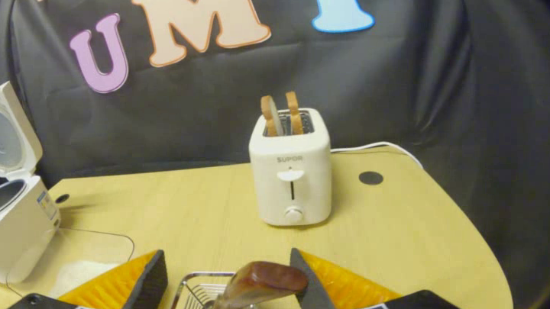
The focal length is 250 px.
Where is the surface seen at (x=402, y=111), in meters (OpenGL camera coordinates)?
(0.355, 0.131, -0.607)

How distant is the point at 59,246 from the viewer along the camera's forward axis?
1.118 feet

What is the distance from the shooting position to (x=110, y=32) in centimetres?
57.2

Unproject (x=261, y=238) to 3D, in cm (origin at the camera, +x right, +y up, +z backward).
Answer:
(-1.8, -16.0, -39.1)

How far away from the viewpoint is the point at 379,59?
0.556m

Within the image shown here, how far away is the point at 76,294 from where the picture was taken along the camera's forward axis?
0.211 ft

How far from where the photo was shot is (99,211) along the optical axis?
476 millimetres

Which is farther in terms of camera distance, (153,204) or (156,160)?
(156,160)

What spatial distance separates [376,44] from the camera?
1.777 ft

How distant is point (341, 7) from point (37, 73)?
3.589 feet

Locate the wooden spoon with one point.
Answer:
(245,295)

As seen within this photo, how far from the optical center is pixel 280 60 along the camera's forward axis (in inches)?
23.65

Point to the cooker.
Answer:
[5,228]

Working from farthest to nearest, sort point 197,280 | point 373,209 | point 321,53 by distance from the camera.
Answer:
point 321,53 > point 373,209 > point 197,280

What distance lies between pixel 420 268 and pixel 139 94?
84.9 centimetres

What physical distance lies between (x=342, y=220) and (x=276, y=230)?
0.117 metres

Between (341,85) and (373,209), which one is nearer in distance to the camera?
(373,209)

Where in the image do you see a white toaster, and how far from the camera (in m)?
(291,171), 0.352 m

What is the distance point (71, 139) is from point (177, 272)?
815 millimetres

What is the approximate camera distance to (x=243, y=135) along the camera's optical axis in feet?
2.295
